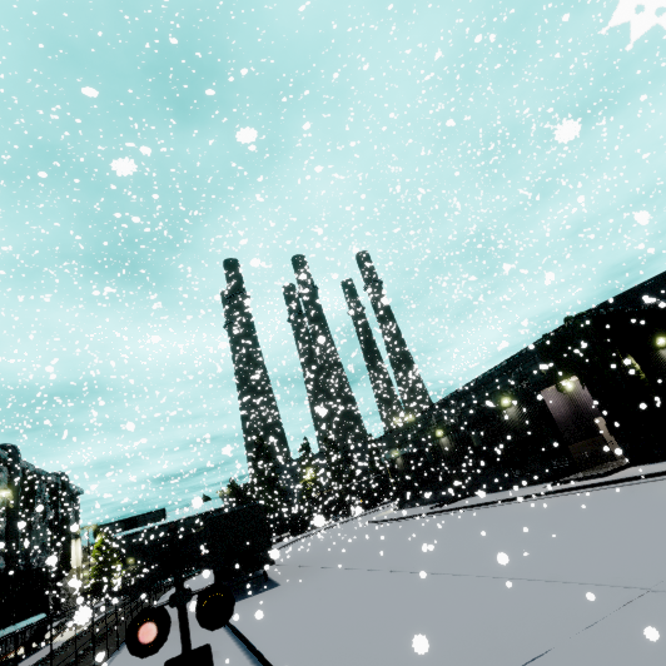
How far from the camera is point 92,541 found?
64.8 meters

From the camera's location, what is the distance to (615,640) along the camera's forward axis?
16.7ft

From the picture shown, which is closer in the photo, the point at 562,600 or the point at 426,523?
the point at 562,600

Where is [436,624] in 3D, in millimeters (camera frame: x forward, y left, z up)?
(7526, -1948, -5440)

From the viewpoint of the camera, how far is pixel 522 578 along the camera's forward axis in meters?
8.47

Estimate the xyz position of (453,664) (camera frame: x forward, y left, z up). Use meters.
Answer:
(5.79, -1.75, -4.76)

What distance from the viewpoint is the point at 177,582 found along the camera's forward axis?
450cm

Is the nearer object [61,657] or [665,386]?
[61,657]

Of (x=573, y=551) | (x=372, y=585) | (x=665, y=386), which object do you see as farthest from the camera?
(x=665, y=386)

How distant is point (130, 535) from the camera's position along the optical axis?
64.6m

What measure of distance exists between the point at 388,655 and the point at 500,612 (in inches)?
82.5

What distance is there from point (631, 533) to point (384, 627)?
22.8 ft

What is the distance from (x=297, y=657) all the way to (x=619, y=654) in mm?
5965

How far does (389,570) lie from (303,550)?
82.3 feet

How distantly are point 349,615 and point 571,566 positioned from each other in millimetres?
5363

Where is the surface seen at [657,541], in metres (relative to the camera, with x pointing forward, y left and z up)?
(9.03, -7.38, -4.71)

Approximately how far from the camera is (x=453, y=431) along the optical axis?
33.5 meters

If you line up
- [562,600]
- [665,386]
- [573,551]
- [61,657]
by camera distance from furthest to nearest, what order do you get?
1. [665,386]
2. [61,657]
3. [573,551]
4. [562,600]

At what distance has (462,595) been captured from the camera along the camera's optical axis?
28.5 ft

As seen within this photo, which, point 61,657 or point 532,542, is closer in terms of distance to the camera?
point 532,542

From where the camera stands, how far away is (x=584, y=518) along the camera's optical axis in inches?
533

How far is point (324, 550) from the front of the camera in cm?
3009

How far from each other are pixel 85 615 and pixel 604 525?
13604 mm
